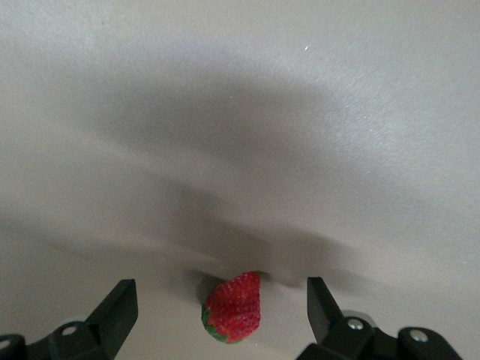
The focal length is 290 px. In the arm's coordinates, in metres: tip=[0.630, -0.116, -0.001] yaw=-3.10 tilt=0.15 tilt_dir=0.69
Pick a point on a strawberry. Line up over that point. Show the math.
Strawberry: at (230, 309)
Going straight down, the gripper lands at: (222, 286)
Error right in the picture: about 0.007 m
Error up in the picture: about -0.002 m
Picture right, in the arm's axes = (cos(yaw), sin(yaw)) = (cos(-3.10), sin(-3.10)) = (-0.999, -0.042)
Picture up, in the arm's axes = (-sin(yaw), cos(yaw)) = (0.042, -0.999)
Move = error right * picture right + error up * picture up = 0.007 * (-0.999, -0.042) + (-0.002) * (0.042, -0.999) = (-0.007, 0.002) m
Target = tip + move = (0.630, -0.116) + (-0.007, 0.002) = (0.623, -0.114) m
Length of the move = sqrt((-0.007)^2 + 0.002^2) = 0.007 m
Lined up already (within 0.02 m)? 0.007 < 0.02, so yes
